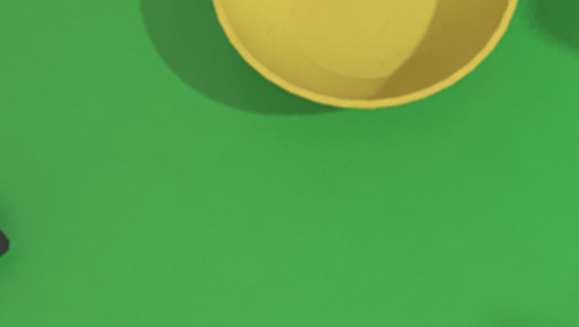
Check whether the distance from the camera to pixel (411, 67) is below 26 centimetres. No
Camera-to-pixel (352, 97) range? 55.3 centimetres
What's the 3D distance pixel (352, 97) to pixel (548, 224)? 9.6 centimetres
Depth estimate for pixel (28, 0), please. 60.3 centimetres
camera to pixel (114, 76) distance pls 58.6 centimetres
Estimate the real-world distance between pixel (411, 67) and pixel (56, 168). 15.6 centimetres
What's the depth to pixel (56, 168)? 57.1 centimetres
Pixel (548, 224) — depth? 54.5 centimetres
